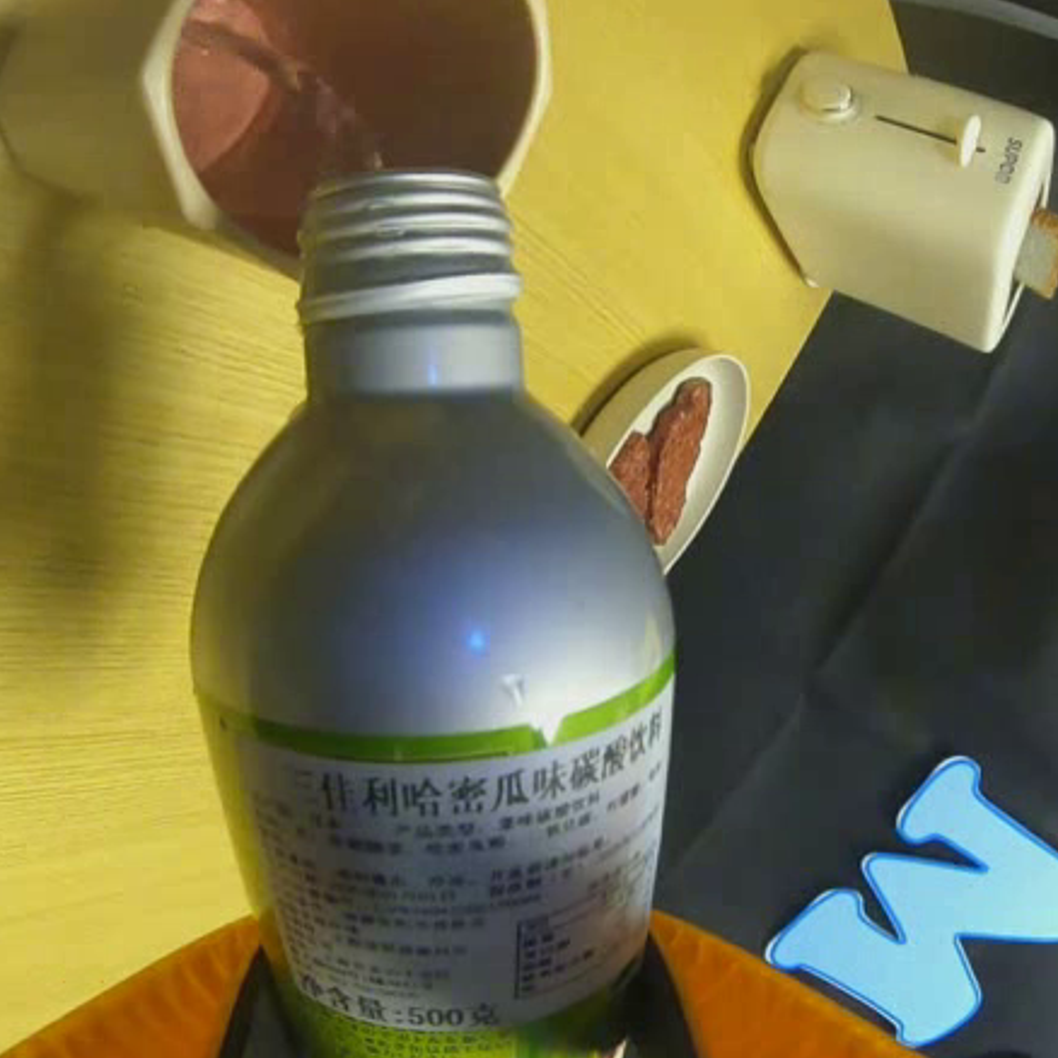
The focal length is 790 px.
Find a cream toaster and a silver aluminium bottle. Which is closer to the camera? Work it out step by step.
Cream toaster: pixel (902, 194), depth ~ 30.3 cm
Silver aluminium bottle: pixel (436, 675), depth ~ 7.8 cm
Comparison: 7.8 < 30.3
Closer: silver aluminium bottle
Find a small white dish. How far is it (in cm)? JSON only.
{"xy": [721, 421], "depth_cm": 52.8}
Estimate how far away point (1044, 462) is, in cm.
55.8
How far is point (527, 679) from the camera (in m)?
0.080
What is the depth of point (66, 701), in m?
0.287
